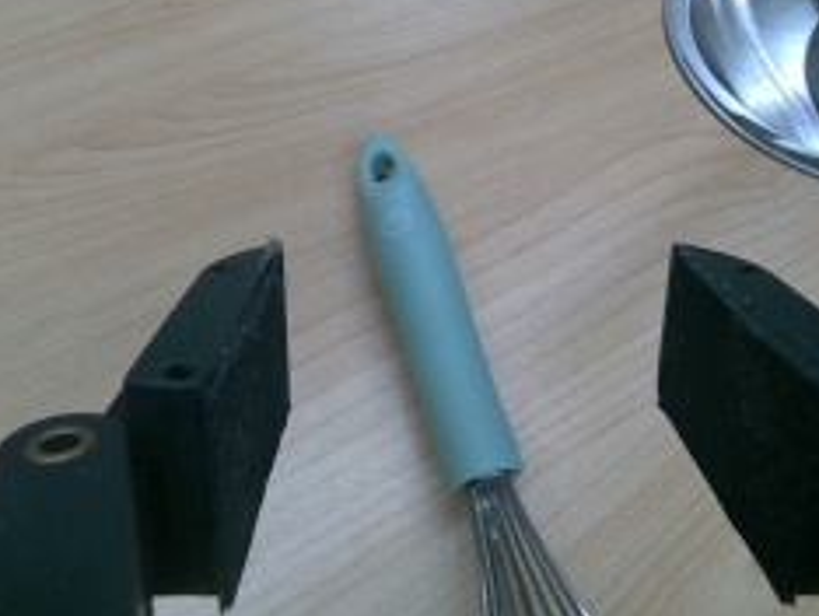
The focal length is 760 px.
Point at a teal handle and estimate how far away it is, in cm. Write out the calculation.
Pixel: (404, 232)
Edges: (393, 321), (462, 298)
Span in pixels = √((462 - 393)² + (321 - 298)²) = 73 px
Physical span ≈ 2.2 cm
Distance = focal length × physical span / span in pixels = 760 × 2.2 / 73 = 22.9 cm
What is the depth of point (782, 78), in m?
0.300
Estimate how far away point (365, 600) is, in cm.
20.8
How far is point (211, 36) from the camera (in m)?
0.298
